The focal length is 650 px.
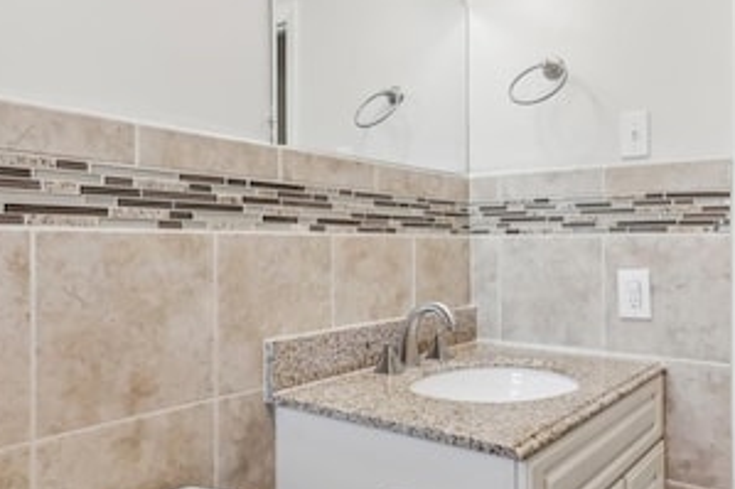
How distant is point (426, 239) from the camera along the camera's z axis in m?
1.68

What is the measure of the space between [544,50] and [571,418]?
3.50ft

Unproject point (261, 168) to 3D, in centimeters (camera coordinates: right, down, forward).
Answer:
(-20, -15, 128)

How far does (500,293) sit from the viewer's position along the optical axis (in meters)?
1.78

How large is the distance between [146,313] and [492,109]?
1.14 m

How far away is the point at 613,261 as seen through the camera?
1.57 metres

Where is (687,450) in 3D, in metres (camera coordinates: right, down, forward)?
(0.76, 0.49, 1.45)

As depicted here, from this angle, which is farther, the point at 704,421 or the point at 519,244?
the point at 519,244

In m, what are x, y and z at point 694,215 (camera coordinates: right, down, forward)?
(0.77, -0.07, 1.46)

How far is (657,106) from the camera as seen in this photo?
1.53 meters

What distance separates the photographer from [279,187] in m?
1.31

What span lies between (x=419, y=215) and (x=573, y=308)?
47 centimetres

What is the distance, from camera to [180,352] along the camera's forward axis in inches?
44.6

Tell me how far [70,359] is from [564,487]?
0.80 metres

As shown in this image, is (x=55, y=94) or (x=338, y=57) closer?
(x=55, y=94)

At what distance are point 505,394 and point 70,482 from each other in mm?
920

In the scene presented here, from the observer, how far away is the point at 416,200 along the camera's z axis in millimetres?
1651

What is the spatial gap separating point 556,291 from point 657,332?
10.8 inches

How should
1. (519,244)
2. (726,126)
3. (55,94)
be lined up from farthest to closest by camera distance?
(519,244)
(726,126)
(55,94)

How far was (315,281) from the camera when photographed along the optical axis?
138 cm

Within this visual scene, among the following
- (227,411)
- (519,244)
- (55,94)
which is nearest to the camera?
(55,94)

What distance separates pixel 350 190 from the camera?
1468 millimetres

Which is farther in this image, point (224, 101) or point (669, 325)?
point (669, 325)
